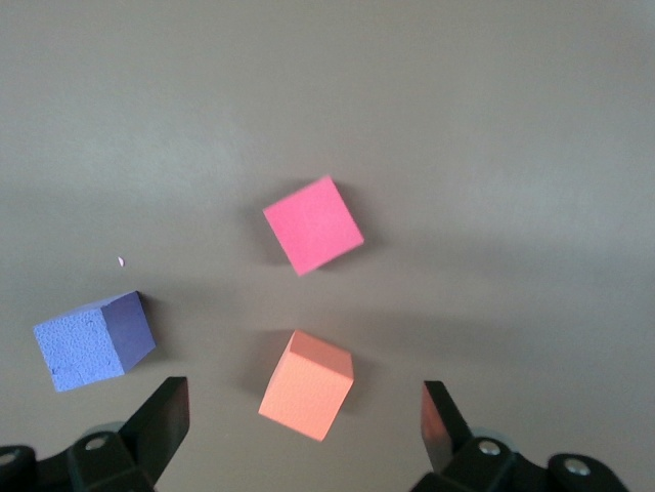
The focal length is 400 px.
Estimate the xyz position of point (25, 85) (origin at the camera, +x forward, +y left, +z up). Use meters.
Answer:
(0.355, 0.275, 0.148)

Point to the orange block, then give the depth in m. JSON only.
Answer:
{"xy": [307, 386], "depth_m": 0.325}

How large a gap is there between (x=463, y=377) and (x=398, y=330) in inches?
3.18

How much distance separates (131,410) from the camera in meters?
0.39

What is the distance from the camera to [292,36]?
1.150ft

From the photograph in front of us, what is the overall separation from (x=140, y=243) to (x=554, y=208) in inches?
15.36

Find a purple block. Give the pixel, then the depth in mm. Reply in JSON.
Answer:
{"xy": [94, 340], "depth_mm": 321}

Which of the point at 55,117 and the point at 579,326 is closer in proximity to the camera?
the point at 55,117

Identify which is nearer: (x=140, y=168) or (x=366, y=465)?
(x=140, y=168)

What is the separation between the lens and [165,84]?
0.35 meters

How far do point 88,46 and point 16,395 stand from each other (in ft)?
1.12

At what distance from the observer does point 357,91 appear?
35.6 cm

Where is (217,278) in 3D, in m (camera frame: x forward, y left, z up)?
(0.377, 0.108, -0.026)

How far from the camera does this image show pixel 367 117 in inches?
14.14

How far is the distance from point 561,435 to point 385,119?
35.7 centimetres

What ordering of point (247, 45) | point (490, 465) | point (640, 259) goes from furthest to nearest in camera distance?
1. point (640, 259)
2. point (247, 45)
3. point (490, 465)

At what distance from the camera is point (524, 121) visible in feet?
1.18

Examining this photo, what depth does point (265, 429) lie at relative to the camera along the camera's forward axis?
395mm

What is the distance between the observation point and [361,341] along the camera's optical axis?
38.5 centimetres

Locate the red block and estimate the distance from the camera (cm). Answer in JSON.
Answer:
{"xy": [313, 224], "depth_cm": 31.1}
